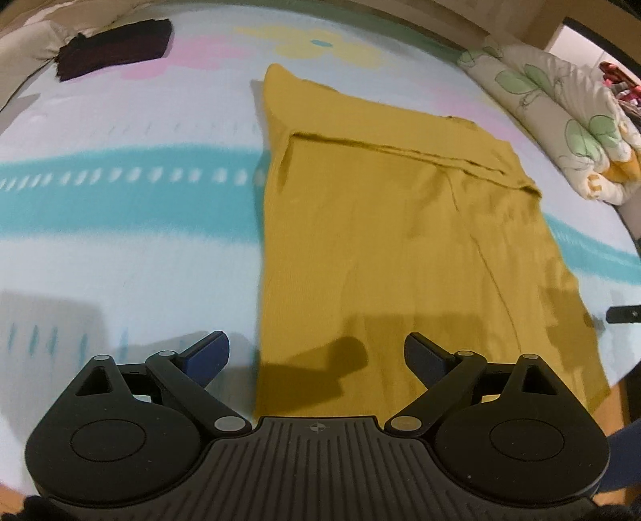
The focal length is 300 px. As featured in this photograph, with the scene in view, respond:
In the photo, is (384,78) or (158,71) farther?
(384,78)

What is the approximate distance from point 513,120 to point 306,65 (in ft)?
1.954

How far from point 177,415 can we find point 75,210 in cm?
18.7

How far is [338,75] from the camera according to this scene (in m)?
0.399

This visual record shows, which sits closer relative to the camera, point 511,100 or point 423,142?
point 423,142

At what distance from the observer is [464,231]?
0.842ft

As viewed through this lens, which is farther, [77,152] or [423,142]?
[423,142]

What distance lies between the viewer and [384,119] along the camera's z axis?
333 millimetres

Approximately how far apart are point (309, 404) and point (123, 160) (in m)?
0.228

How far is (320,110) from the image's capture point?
297 millimetres

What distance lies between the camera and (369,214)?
0.229 metres

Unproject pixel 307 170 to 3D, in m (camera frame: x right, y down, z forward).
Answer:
(-0.011, -0.081, 0.236)

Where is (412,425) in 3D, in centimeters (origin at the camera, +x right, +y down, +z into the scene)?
(2.2, 3.6, 6.1)

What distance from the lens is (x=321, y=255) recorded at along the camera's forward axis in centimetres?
19.4

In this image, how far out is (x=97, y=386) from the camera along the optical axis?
71mm

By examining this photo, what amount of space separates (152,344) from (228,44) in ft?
1.634

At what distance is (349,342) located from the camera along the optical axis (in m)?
0.166

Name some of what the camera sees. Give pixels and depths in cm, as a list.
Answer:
- bed sheet [120,248]: 15.5 cm
